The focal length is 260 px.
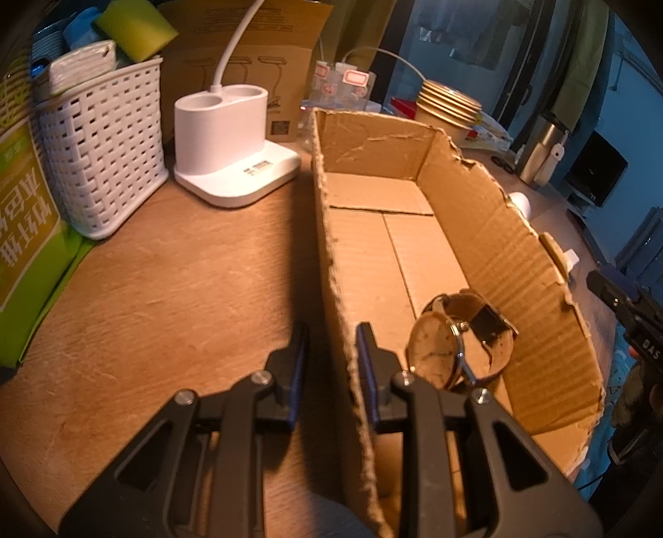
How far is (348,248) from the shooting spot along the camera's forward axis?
0.175 meters

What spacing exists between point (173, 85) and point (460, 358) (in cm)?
30.3

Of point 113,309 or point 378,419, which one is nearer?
point 378,419

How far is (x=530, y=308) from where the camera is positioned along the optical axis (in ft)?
0.369

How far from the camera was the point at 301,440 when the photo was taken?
3.84 inches

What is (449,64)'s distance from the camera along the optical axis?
1.570m

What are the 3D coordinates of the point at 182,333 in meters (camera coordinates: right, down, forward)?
(-0.078, 0.036, 0.115)

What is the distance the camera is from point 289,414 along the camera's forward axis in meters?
0.067

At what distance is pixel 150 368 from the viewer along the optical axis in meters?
0.099

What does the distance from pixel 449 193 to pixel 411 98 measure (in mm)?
2447

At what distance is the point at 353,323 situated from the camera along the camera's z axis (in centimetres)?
14.0

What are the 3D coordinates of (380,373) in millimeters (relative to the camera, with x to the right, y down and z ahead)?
(18, 37, 82)

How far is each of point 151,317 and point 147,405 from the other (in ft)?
0.165

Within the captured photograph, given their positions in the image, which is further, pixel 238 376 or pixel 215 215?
pixel 215 215

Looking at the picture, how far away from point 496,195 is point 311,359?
0.158 meters

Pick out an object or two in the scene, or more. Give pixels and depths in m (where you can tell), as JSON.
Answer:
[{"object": "brown-strapped wristwatch", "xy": [452, 348], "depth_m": 0.097}, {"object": "white basket", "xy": [104, 141]}, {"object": "open cardboard box", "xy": [385, 248], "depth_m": 0.179}]

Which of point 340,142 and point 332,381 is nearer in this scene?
point 332,381

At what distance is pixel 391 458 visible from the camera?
3.71 inches
